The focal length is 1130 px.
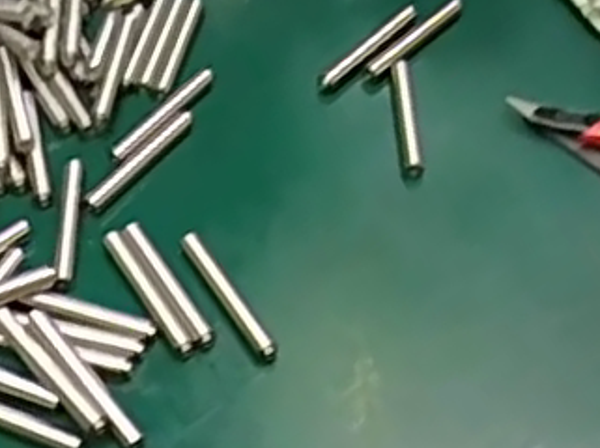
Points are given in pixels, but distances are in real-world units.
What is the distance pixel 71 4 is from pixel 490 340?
0.234m

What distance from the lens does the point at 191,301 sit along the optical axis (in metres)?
0.395

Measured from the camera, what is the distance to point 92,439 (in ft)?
1.163

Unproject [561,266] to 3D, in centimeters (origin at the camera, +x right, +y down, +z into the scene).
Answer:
(9.7, 1.6, 42.6)

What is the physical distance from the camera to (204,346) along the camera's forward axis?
38.5 centimetres

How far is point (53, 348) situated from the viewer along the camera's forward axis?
36.9 cm

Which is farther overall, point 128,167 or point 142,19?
point 142,19

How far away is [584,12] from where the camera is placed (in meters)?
0.499

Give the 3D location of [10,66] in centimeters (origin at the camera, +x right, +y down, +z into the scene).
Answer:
(-11.8, -6.4, 46.0)

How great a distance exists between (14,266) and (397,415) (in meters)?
0.146

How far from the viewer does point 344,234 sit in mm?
421

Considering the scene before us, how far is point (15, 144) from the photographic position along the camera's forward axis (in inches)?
17.14

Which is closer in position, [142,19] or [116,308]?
[116,308]

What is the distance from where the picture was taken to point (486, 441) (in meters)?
0.372

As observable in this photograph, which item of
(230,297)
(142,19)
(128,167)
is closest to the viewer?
(230,297)

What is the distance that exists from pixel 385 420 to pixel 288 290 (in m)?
0.060

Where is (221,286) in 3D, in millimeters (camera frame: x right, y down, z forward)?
(-28, 22, 399)

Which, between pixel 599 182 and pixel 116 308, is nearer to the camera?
pixel 116 308

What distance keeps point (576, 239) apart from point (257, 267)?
12.1cm

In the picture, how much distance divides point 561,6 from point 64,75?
0.220 m

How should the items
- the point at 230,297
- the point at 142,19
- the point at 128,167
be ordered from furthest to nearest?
the point at 142,19 > the point at 128,167 > the point at 230,297

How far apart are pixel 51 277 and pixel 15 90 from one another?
9.8cm

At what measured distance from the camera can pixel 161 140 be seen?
44.4cm
